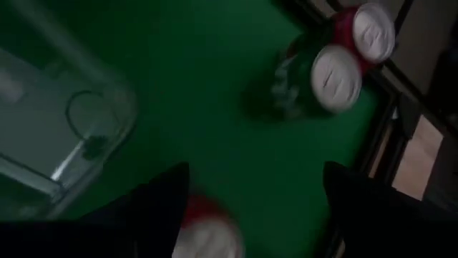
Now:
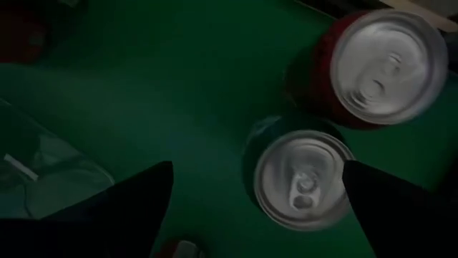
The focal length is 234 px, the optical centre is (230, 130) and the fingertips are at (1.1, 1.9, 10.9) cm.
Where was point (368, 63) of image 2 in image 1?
[366, 28]
